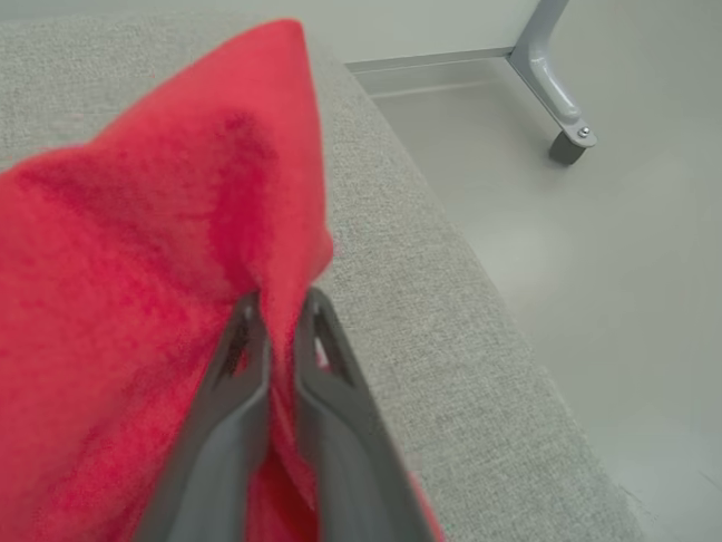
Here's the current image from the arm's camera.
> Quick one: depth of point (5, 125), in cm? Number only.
22.1
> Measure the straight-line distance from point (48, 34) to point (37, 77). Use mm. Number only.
42
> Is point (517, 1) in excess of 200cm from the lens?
No.
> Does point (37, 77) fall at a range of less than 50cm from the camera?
Yes.
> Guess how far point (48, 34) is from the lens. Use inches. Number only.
10.6
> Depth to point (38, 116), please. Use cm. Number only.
23.0
